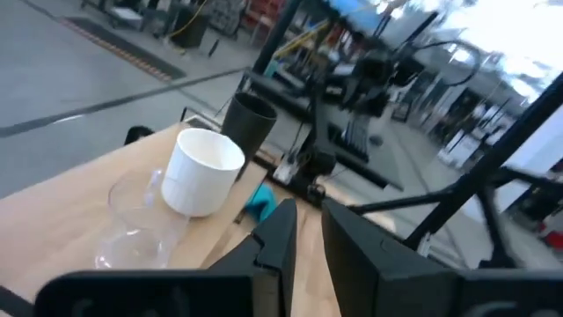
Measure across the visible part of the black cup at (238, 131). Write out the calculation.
Real span ≈ 6.5 cm
Edges: (223, 121), (259, 145)
Span in the image = sqrt((259 - 223)^2 + (145 - 121)^2) = 43 px
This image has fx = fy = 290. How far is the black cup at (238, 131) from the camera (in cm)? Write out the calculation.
Distance = focal length * real span / span in the image = 290 * 6.5 / 43 = 43.8 cm
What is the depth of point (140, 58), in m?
3.212
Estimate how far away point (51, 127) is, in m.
1.757
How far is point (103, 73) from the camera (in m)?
2.568
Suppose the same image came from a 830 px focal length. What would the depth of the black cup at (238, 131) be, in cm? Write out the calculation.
Distance = focal length * real span / span in the image = 830 * 6.5 / 43 = 125.5 cm
